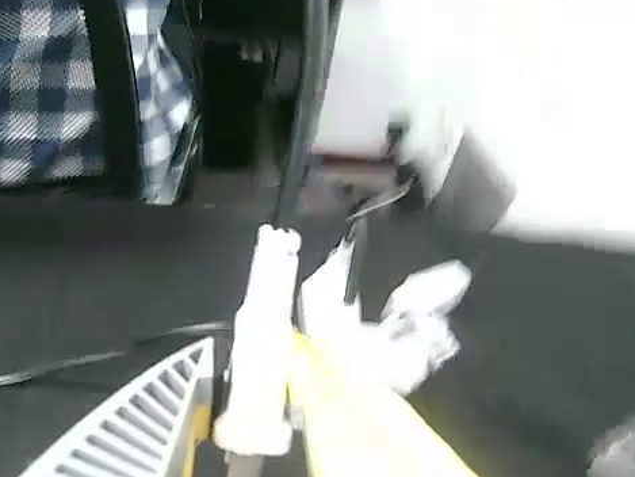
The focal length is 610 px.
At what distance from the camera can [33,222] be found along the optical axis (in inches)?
17.67

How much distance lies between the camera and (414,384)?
39.1 cm

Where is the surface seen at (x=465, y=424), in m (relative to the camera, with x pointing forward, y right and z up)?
(0.382, 0.089, -0.113)

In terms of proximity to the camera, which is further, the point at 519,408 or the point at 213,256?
the point at 213,256

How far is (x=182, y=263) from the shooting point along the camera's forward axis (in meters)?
0.442

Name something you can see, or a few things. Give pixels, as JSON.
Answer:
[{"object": "white two-prong plug", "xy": [264, 306]}]

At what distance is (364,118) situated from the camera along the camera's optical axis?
1523 mm

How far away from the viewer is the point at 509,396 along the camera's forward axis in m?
0.405

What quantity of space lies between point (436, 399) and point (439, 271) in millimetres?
118

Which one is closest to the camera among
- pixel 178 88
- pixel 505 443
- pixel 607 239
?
pixel 505 443

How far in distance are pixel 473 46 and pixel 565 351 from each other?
90.4 centimetres

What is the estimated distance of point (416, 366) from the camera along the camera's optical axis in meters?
0.390

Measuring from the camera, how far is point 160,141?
747 millimetres

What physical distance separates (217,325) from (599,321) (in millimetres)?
282

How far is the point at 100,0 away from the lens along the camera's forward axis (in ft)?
1.553

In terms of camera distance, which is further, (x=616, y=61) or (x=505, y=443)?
(x=616, y=61)

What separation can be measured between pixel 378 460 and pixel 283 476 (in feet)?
0.850

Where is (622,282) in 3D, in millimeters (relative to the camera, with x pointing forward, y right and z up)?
(517, 242, -35)
